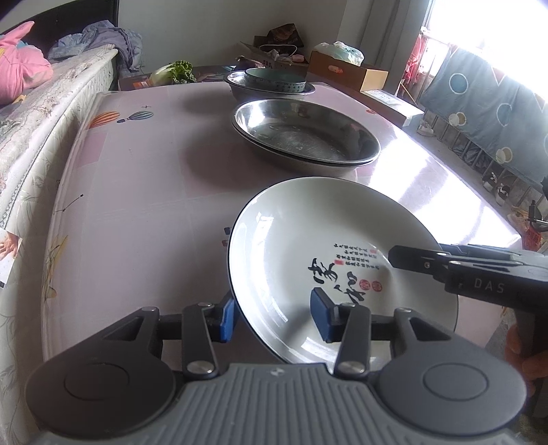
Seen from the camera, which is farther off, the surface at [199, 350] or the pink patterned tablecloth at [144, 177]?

That would be the pink patterned tablecloth at [144, 177].

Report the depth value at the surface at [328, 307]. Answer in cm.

10.7 centimetres from the camera.

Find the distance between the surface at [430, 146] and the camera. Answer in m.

I'd estimate 1.918 metres.

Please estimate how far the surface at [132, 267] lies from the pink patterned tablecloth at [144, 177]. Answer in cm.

~11.6 centimetres

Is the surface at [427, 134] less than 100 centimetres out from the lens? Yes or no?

no

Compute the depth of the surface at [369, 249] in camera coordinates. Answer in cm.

Looks like 20.9 centimetres.

